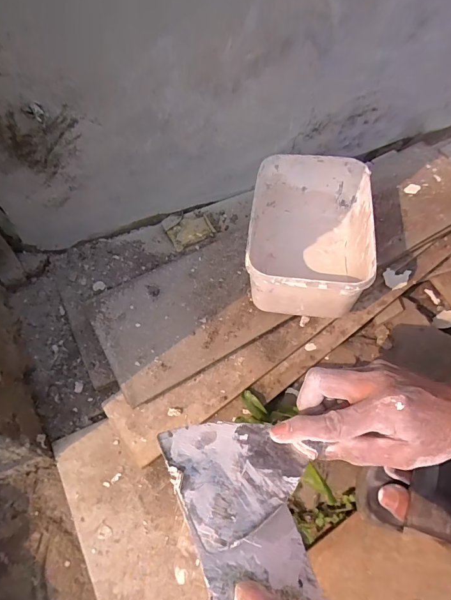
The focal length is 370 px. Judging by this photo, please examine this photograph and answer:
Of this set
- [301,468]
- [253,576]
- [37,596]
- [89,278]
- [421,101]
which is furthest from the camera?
[421,101]

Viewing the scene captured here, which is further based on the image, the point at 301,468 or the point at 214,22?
the point at 214,22

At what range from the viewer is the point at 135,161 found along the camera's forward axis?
1.580ft

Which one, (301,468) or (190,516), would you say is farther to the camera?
(301,468)

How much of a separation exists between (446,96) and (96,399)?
70.6cm

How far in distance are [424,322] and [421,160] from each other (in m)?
0.263

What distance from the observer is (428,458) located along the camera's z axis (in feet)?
0.886

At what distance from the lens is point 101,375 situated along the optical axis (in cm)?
46.6

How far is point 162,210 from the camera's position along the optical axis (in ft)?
1.856

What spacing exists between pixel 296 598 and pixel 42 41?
0.481m

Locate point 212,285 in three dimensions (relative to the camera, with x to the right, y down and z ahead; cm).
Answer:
(-1.7, -1.8, 48.5)

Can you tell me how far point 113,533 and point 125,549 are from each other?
2.1 centimetres

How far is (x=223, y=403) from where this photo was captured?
17.00 inches

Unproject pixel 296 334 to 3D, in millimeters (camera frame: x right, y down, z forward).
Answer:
(90, 45, 473)

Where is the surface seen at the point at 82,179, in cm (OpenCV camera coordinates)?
(-17.8, -15.0, 46.7)

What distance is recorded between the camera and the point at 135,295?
48.1 cm

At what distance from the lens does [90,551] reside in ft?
1.305

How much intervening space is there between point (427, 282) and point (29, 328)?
58.5cm

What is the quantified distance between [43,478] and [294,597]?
34.3 centimetres

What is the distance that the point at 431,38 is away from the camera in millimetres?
517

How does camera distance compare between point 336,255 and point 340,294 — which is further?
point 336,255

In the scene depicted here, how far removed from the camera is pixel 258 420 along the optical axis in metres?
0.432

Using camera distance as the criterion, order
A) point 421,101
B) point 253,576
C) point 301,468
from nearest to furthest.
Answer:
point 253,576 → point 301,468 → point 421,101
